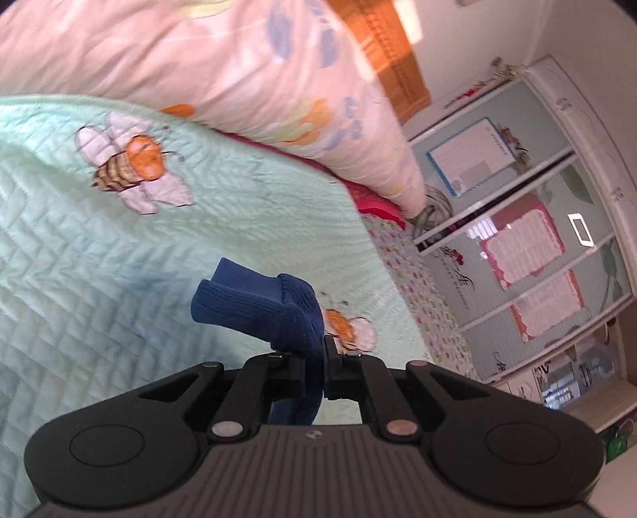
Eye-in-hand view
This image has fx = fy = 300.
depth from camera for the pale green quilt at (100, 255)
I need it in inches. 7.5
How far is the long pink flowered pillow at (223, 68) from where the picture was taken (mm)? 230
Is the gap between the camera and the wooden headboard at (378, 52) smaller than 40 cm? No.
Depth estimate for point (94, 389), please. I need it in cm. 14.5
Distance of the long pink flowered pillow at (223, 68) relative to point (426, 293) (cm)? 105.8
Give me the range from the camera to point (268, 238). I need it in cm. 38.4
